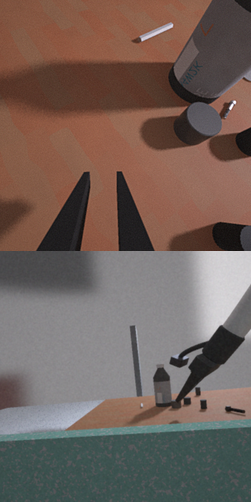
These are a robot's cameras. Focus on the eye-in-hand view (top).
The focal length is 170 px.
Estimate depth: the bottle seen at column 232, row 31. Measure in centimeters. Roughly 12.5 cm from the viewpoint.
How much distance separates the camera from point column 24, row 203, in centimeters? Its depth is about 12.6 cm.
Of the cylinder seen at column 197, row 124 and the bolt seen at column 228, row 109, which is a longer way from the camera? That's the bolt.
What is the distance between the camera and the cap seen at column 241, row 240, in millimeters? It's 119 mm away.
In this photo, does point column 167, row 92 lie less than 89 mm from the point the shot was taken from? no
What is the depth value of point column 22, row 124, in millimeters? Looks like 151 mm.
